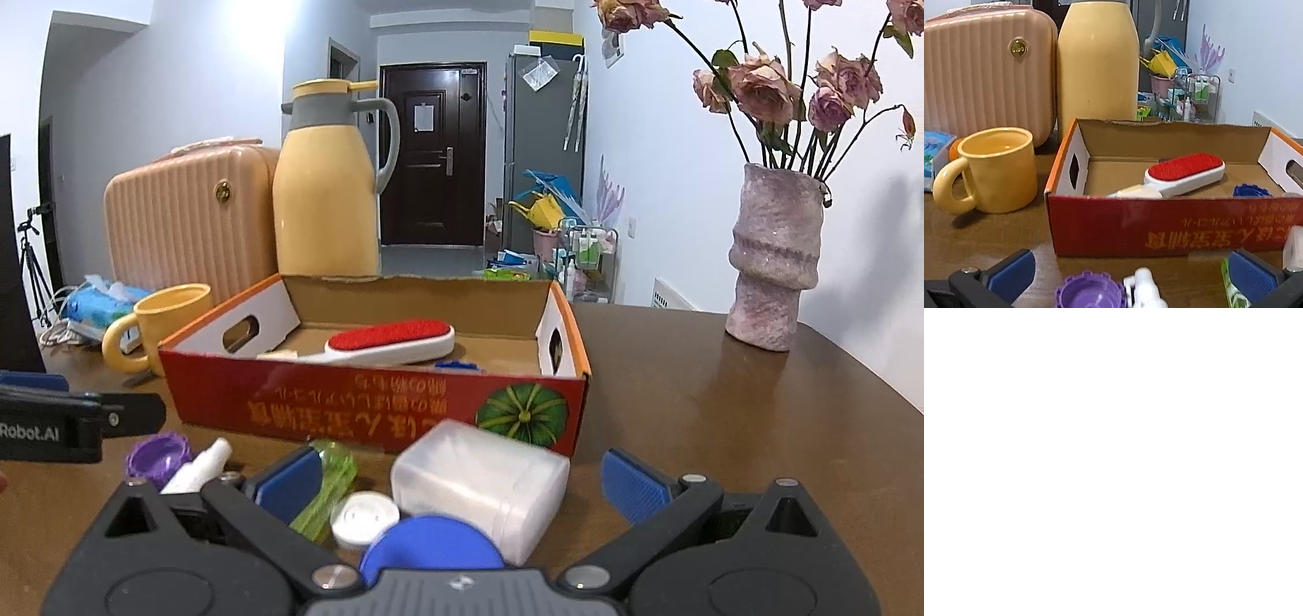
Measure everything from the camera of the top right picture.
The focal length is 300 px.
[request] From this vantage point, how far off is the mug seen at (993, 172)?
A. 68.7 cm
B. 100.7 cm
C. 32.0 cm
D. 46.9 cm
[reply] C
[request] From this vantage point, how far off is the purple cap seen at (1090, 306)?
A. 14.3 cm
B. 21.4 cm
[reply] B
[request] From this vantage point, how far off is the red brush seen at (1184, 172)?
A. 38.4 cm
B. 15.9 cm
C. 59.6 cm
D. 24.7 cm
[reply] A
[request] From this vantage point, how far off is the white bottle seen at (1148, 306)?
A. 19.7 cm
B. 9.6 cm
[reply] A
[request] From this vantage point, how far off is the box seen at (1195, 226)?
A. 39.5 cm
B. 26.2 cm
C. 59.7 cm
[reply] B
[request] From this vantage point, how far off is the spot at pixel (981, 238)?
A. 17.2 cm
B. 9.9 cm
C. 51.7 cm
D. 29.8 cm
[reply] D
